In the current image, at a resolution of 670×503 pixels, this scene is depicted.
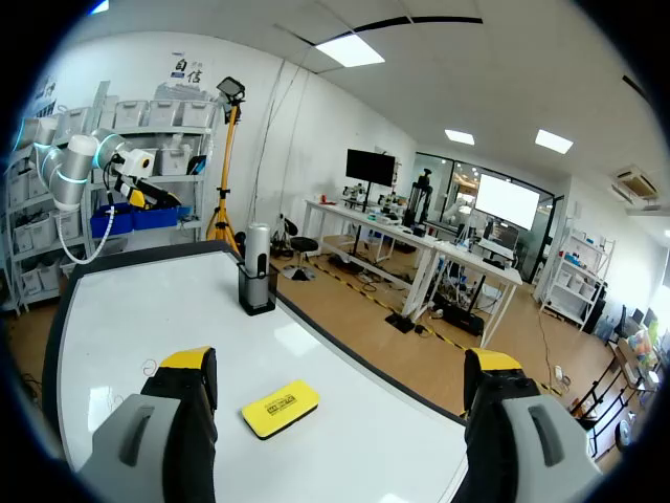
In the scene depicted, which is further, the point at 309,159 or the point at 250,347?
the point at 309,159

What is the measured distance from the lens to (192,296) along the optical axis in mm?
447

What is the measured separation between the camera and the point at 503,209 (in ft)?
5.146

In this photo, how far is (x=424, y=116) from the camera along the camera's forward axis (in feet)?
10.915

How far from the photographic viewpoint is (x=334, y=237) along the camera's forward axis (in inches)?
155.84

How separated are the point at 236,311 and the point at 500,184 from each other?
2.137 m

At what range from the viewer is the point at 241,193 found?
8.034 ft

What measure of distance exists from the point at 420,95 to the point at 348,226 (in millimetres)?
2735

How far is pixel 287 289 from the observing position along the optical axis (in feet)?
6.751

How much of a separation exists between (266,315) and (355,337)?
1.276m

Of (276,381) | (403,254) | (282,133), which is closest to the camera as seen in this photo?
(276,381)

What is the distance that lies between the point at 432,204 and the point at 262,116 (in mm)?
4800

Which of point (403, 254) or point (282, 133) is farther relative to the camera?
point (403, 254)

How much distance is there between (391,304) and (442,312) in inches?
22.54

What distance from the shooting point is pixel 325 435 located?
231 mm

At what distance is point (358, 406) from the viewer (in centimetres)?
29.0

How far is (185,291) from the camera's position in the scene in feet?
1.480

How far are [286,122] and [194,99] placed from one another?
133.3 cm

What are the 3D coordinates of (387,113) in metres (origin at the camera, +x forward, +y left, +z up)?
(3.691, -0.948, 2.865)

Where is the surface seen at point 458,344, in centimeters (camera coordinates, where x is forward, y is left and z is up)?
(167.4, -105.7, -78.9)

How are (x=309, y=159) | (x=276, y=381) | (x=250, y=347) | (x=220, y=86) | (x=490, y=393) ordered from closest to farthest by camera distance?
(x=490, y=393)
(x=276, y=381)
(x=250, y=347)
(x=220, y=86)
(x=309, y=159)

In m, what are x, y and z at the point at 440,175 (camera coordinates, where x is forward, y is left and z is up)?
(5.198, -2.663, 2.166)

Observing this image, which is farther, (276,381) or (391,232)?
(391,232)
